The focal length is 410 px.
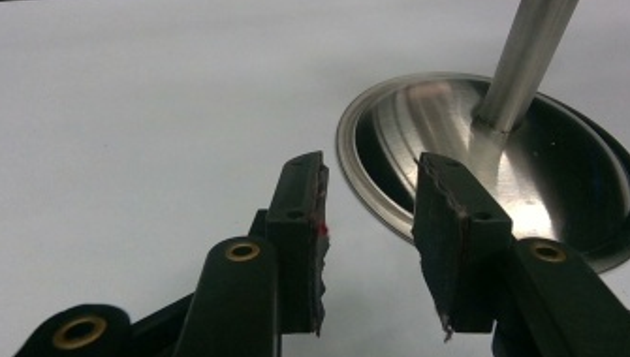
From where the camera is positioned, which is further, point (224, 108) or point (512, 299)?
point (224, 108)

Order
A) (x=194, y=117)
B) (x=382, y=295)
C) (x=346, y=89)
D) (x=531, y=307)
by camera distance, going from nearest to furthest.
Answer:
1. (x=531, y=307)
2. (x=382, y=295)
3. (x=194, y=117)
4. (x=346, y=89)

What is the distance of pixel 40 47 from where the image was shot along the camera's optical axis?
26.0 centimetres

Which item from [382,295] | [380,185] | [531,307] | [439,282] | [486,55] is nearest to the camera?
[531,307]

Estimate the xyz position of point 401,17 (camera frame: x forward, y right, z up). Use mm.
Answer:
(317, 68, 126)

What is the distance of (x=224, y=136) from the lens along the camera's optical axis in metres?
0.20

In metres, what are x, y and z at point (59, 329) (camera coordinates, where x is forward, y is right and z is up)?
(0.059, -0.036, -0.021)

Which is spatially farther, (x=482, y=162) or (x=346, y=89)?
(x=346, y=89)

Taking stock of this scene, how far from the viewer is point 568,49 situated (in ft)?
0.94

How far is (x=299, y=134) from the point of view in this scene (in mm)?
205

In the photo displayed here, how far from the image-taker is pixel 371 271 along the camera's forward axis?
14.7 centimetres

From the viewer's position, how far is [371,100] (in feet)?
0.73

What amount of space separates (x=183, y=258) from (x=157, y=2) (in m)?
0.25

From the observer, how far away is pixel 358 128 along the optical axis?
203 mm

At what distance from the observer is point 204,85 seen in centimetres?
23.5

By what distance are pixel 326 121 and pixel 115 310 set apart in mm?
163

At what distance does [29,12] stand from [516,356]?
365 millimetres

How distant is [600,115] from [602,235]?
103 mm

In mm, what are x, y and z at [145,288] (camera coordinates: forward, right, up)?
(141, -57, -37)

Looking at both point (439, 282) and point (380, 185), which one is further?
point (380, 185)

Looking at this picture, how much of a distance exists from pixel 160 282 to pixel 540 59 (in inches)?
6.45

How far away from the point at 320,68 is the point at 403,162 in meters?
0.10

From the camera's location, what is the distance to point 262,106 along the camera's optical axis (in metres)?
0.22
